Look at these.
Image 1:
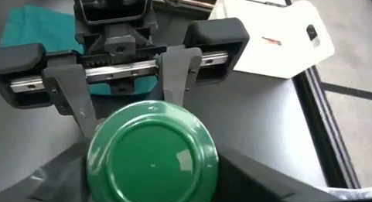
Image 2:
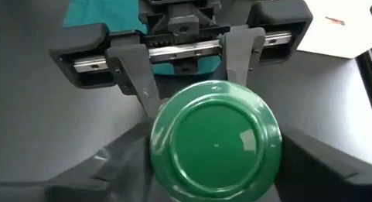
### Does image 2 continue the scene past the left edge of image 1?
yes

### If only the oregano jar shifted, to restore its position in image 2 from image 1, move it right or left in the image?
right

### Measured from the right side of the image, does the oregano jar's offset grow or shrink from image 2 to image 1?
grow

